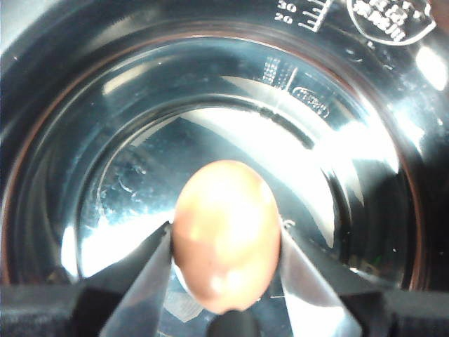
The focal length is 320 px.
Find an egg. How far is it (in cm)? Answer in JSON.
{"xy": [226, 229], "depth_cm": 10.9}
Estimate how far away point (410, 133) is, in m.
0.124
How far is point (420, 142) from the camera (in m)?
0.122
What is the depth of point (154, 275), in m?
0.104
